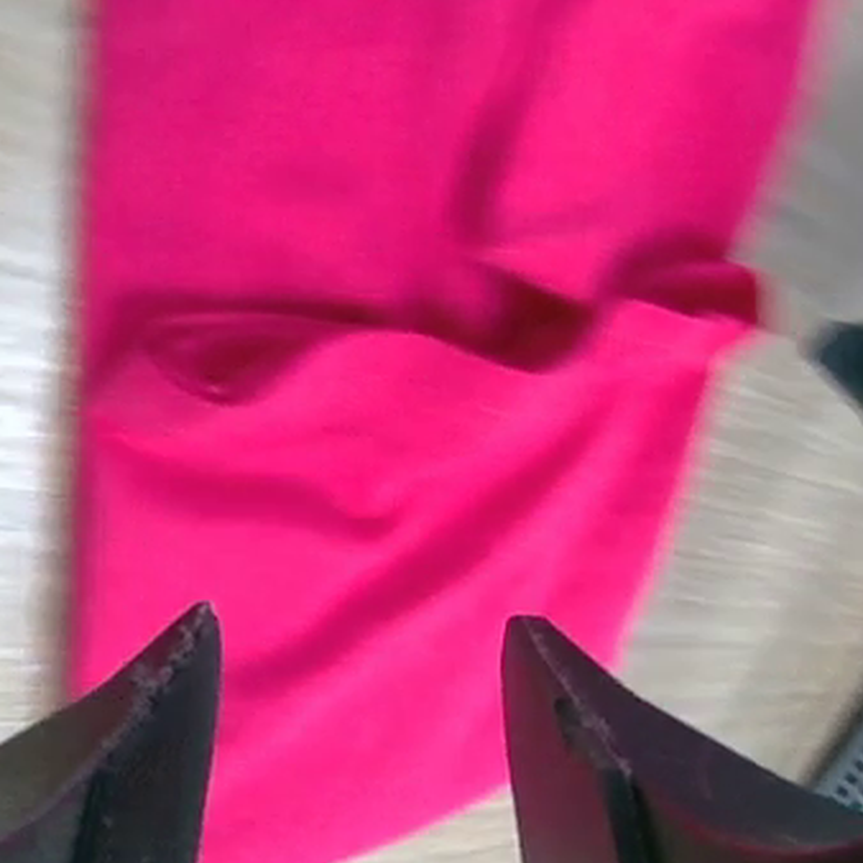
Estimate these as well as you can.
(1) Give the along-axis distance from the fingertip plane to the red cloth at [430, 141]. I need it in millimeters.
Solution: Estimated 139mm.
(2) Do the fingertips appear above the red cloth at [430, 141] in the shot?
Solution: No.
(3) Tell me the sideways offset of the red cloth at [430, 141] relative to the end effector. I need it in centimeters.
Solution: Looks like 1.4cm right.
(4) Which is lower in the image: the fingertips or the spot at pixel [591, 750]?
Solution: In the image, the spot at pixel [591, 750] appears lower than the fingertips.
